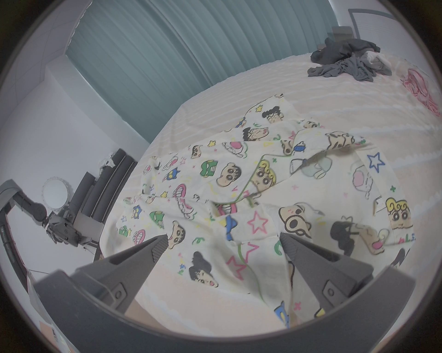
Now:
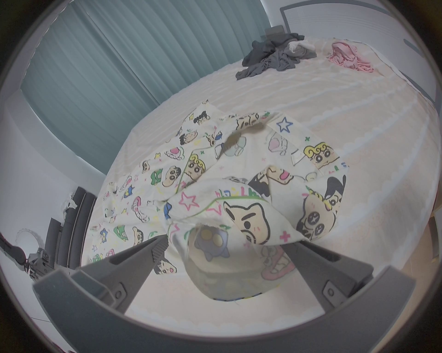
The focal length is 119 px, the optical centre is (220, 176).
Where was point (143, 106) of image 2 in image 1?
[196, 84]
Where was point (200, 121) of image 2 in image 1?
[270, 117]
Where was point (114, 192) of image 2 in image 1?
[156, 168]
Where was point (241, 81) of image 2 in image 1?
[314, 79]
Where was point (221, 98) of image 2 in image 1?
[293, 94]
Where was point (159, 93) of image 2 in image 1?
[214, 74]
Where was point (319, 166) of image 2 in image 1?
[394, 226]
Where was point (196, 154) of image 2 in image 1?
[268, 161]
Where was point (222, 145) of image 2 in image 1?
[303, 160]
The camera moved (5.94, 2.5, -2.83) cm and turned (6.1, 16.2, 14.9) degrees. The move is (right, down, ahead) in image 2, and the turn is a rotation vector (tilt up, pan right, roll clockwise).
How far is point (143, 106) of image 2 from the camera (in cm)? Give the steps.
Same point in image 1: (196, 84)
Lens distortion: too large to triangulate
Depth by eye ≈ 120.0 cm
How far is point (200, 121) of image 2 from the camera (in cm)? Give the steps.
Same point in image 1: (270, 117)
Lens distortion: too large to triangulate
Depth by eye ≈ 29.0 cm
